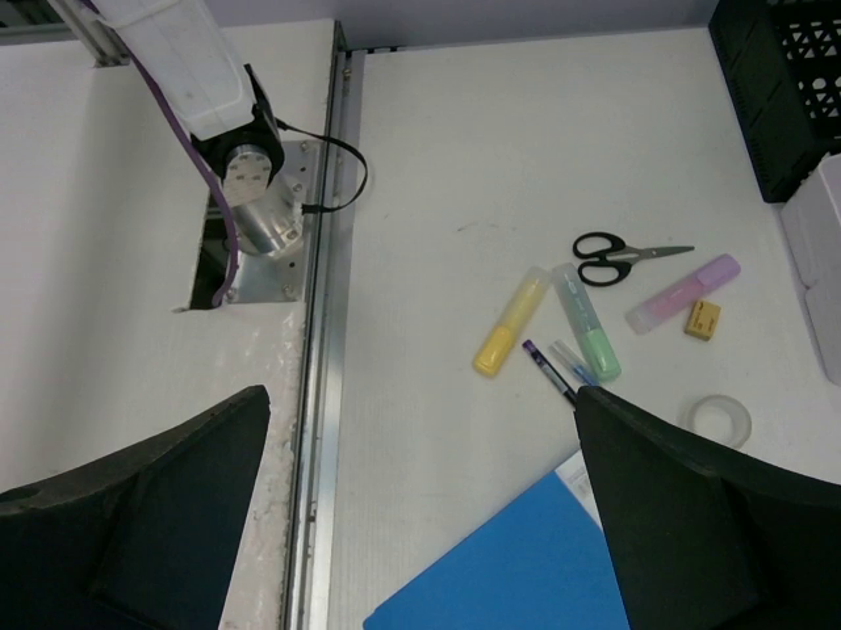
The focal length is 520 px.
Prompt: Suppose a coordinate system puts the blue folder seen at x=532, y=570 at a higher x than the tape roll seen at x=740, y=419. Toward which image side, right or left, does x increase?
Response: Left

Prompt: If the box drawn around the blue folder seen at x=532, y=570 is expanded until it covers the tape roll seen at x=740, y=419 too, which vertical edge of the box stays where it was, the left or right one?
Response: Left

